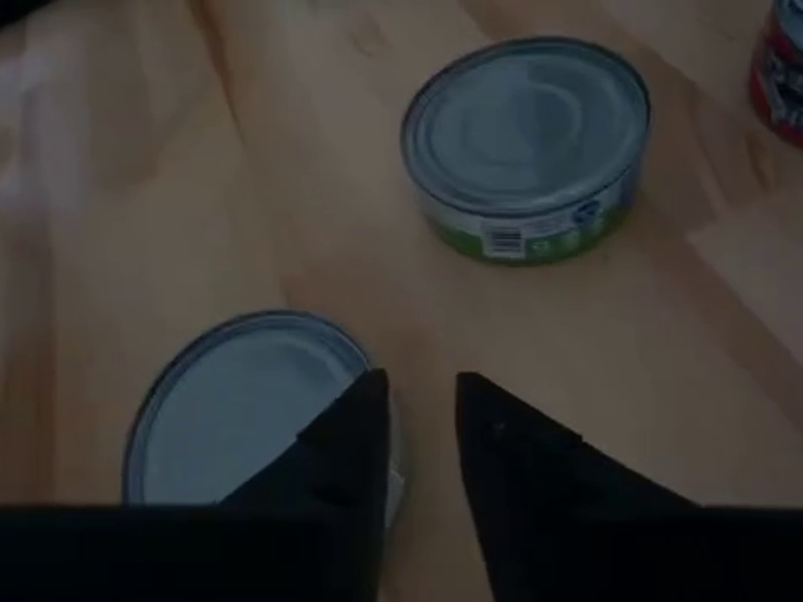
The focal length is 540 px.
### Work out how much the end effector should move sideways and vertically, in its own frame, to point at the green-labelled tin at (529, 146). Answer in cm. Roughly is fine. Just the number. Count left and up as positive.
-4, 4

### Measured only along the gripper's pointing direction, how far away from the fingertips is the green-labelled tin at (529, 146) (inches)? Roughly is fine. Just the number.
4

